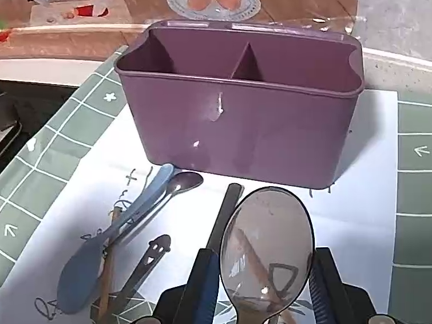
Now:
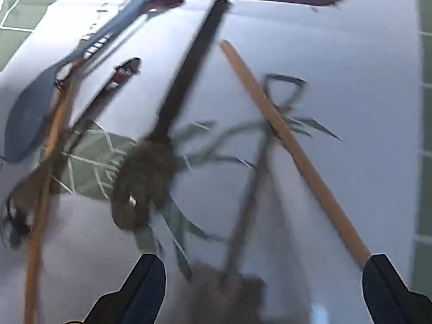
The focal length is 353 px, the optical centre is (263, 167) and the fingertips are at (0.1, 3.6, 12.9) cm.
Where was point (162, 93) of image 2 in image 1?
[190, 269]
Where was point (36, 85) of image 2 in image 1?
[84, 251]
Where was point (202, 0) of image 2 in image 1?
[218, 180]
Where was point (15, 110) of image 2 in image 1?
[68, 268]
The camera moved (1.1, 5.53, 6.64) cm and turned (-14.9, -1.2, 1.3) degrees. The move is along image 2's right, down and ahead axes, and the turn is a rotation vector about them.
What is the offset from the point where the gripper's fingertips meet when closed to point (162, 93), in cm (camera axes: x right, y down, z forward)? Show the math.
In image 1: (190, 269)
Lens distortion: too large to triangulate
Depth by eye ≈ 19.4 cm
Right of the camera ≈ -5.9 cm
Down from the camera ≈ -4.3 cm
Offset = (right, down, depth) - fingertips = (-5.9, -4.3, 19.4) - (0.1, 3.6, 12.9) = (-6.0, -7.9, 6.5) cm
Is that point where the fingertips would close? no
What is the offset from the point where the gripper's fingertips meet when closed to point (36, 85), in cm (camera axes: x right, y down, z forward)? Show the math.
In image 1: (84, 251)
Lens distortion: too large to triangulate
Depth by eye ≈ 18.4 cm
Right of the camera ≈ -14.4 cm
Down from the camera ≈ -5.2 cm
Offset = (right, down, depth) - fingertips = (-14.4, -5.2, 18.4) - (0.1, 3.6, 12.9) = (-14.5, -8.8, 5.5) cm
Is that point where the fingertips would close? no
